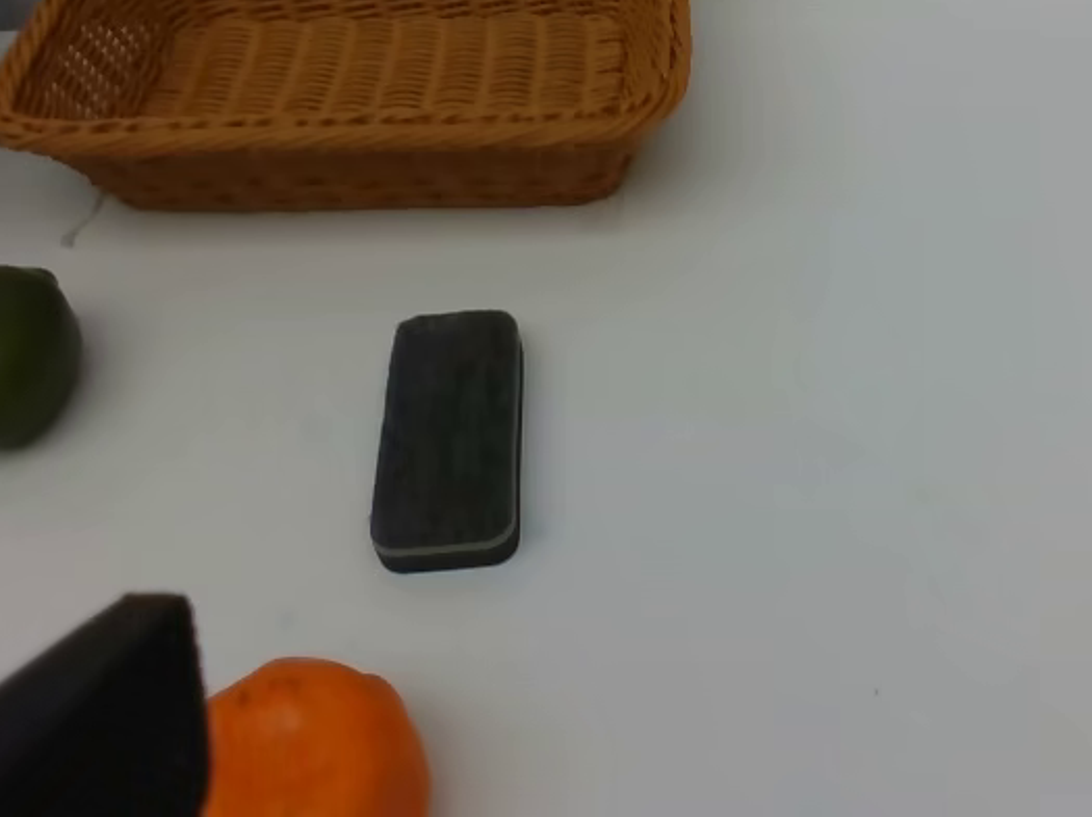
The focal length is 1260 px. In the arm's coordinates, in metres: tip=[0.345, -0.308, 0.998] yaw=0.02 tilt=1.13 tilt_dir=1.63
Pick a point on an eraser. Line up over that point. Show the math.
Eraser: at (448, 437)
Going straight down, the gripper lands: below the image
Error right in the image ≈ -0.081 m
Error up in the image ≈ 0.214 m
Image right, in the arm's axes = (cos(yaw), sin(yaw)) = (cos(0.02), sin(0.02)) = (1.000, 0.020)
Image up, in the arm's axes = (-sin(yaw), cos(yaw)) = (-0.020, 1.000)
Move = error right × image right + error up × image up = -0.081 × (1.000, 0.020) + 0.214 × (-0.020, 1.000) = (-0.085, 0.212) m
Goal = tip + move = (0.345, -0.308) + (-0.085, 0.212) = (0.260, -0.096) m
Distance to move = √((-0.085)² + 0.212²) = 0.228 m
Lined up already (within 0.02 m)? 0.228 ≥ 0.02, so no
